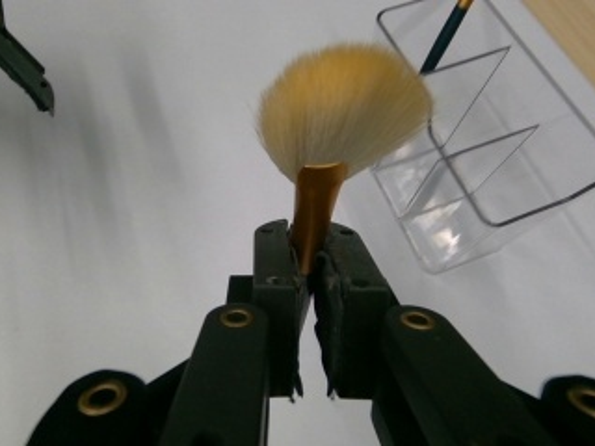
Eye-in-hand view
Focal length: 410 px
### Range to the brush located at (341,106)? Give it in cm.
approx. 7.5 centimeters

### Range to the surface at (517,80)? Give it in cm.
approx. 22.5 centimeters

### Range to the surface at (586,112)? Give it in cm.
approx. 33.1 centimeters

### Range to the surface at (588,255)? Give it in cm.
approx. 28.3 centimeters

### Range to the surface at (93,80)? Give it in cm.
approx. 32.5 centimeters

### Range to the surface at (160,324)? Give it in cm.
approx. 25.3 centimeters

